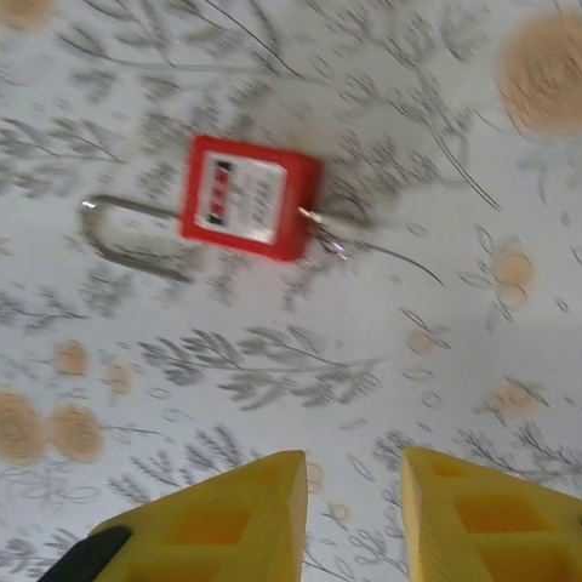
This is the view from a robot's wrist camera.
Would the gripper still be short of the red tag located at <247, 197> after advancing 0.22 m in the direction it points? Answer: no
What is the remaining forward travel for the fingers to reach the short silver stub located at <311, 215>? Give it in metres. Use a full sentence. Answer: The approach-axis offset between the TCP and the short silver stub located at <311, 215> is 0.099 m.
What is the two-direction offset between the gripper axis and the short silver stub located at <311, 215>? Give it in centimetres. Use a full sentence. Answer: To center the short silver stub located at <311, 215> on the tool axis, the gripper moves 1.4 cm to the left and 2.4 cm up.
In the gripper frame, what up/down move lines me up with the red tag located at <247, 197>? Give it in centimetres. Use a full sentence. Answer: The gripper's vertical error to the red tag located at <247, 197>, expressed in its own frame, is 3.1 cm up.
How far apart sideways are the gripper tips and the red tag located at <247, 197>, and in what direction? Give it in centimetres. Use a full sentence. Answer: The left/right displacement of the red tag located at <247, 197> relative to the tool tip is 3.6 cm to the left.
